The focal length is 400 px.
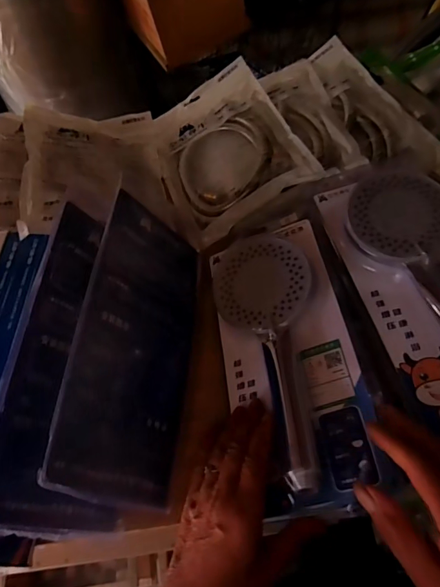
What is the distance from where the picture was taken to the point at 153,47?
4.560 feet

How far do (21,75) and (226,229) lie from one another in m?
1.59

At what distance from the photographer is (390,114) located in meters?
0.54

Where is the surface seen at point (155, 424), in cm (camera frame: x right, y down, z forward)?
(-5.7, 11.7, 35.6)

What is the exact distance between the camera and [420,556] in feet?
0.77

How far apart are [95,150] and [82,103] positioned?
4.634ft

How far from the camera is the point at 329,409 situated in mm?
345

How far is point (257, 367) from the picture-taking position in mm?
399

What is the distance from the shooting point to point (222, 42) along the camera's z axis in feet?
4.97

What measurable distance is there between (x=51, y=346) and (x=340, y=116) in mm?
482

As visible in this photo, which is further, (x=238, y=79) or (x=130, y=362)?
(x=238, y=79)

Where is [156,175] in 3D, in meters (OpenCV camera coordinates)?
(-0.096, -0.178, 0.599)

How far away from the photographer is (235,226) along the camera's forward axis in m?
0.50

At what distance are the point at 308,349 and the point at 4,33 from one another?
1747 millimetres

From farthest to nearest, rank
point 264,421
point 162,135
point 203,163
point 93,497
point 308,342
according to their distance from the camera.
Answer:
point 162,135, point 203,163, point 308,342, point 264,421, point 93,497

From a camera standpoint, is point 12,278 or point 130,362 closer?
point 130,362

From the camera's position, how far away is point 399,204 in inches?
15.99

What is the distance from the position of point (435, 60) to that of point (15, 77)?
1623mm

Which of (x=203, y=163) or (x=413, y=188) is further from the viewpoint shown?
(x=203, y=163)

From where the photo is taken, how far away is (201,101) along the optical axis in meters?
0.65

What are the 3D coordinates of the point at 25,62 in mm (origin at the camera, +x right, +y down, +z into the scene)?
(-770, -913, 1574)

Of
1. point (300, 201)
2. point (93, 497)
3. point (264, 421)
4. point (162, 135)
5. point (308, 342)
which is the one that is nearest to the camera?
point (93, 497)

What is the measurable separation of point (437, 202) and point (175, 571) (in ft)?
1.31
